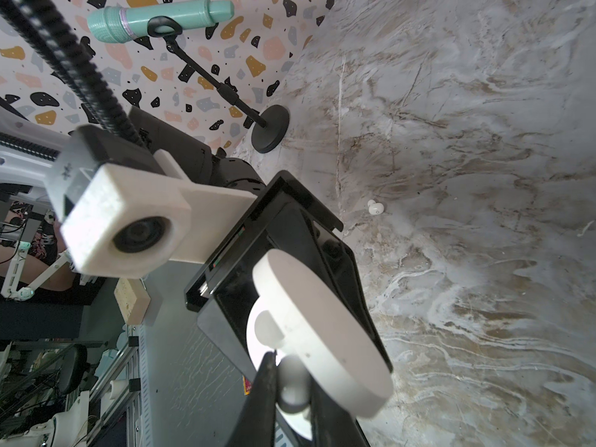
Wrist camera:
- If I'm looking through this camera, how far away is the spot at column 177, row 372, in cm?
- The depth is 56.3 centimetres.
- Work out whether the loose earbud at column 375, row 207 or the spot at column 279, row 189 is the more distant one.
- The loose earbud at column 375, row 207 sits farther back.
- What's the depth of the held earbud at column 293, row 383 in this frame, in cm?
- The held earbud at column 293, row 383 sits about 8.5 centimetres away.
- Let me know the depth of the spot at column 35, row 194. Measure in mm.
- 266 millimetres.
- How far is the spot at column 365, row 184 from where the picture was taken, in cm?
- 39.9 centimetres or so.
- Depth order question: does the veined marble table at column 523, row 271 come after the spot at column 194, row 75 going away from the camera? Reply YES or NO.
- NO
